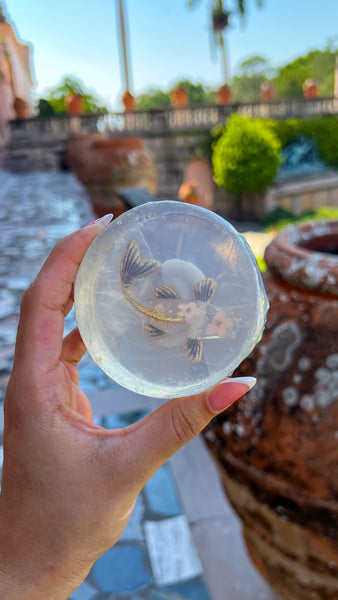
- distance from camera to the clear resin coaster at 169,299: 25 cm
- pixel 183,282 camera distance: 25 cm
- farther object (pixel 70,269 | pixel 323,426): pixel 323,426
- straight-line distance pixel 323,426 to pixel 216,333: 13 cm
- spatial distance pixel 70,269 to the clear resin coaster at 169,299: 5 cm
